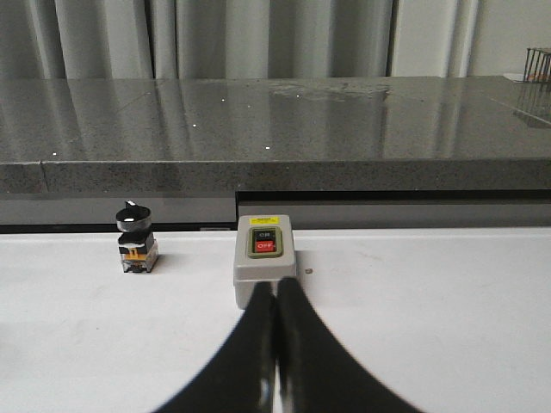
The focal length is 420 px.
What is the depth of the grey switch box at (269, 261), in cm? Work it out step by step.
True size ≈ 5.6 cm
Edges: (234, 261), (295, 261)
Size in the image = 295 - 234 = 61 px
Distance = focal length × true size / size in the image = 420 × 5.6 / 61 = 38.6 cm
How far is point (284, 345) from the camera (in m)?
0.087
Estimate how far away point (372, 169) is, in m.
0.496
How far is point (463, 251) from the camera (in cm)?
49.2
